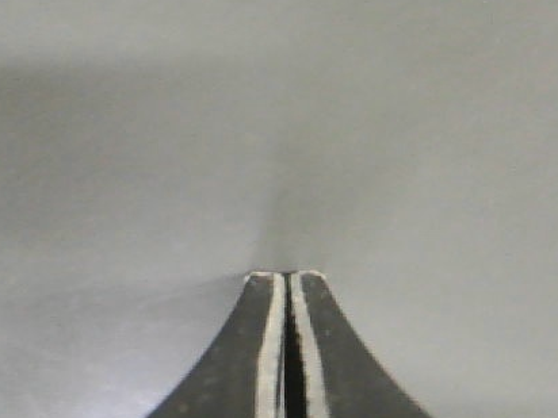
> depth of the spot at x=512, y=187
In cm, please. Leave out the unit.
11.7
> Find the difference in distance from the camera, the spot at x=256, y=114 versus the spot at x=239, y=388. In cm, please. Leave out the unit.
3.4
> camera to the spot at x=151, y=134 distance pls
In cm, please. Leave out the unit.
11.4
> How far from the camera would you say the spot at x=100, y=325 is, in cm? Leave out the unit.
13.0
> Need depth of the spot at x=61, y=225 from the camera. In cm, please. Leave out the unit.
12.0
